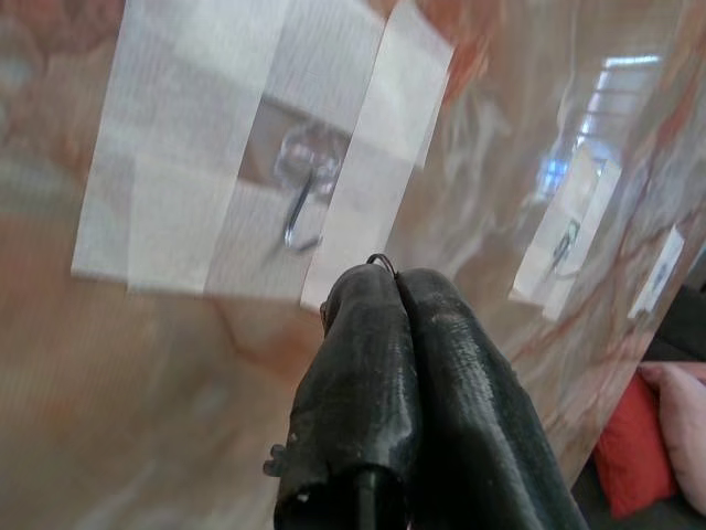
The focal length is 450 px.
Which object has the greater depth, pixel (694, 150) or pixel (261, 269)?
pixel (694, 150)
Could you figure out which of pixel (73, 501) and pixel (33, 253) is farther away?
pixel (73, 501)
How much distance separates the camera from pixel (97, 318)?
4.5 inches
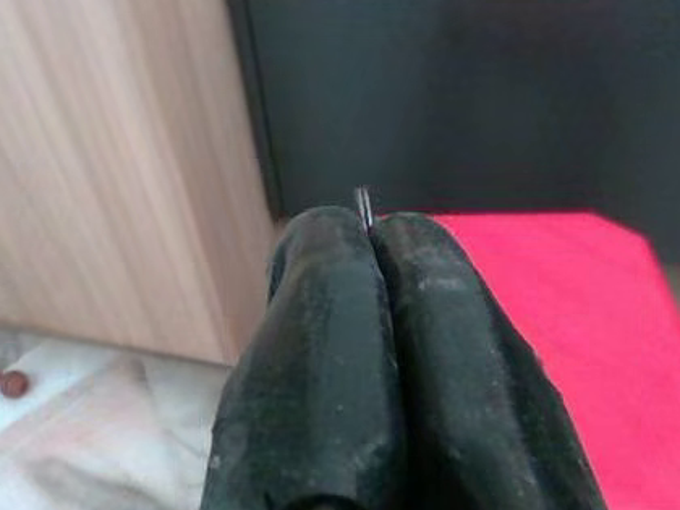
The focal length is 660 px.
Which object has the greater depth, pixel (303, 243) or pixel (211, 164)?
pixel (211, 164)
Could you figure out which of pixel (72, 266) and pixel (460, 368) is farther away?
pixel (72, 266)
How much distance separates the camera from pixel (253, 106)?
31.1 inches
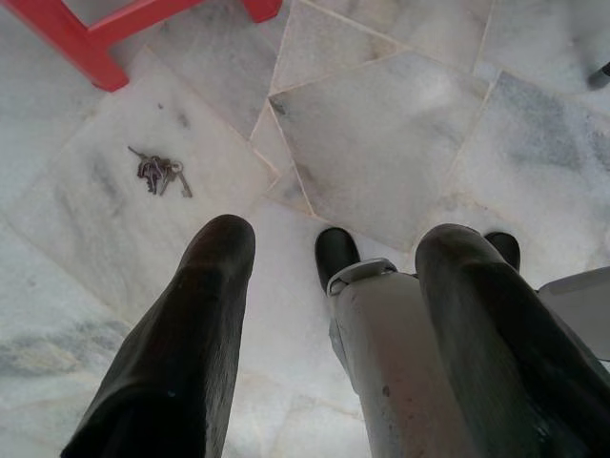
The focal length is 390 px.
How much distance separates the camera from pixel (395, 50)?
24.9 inches
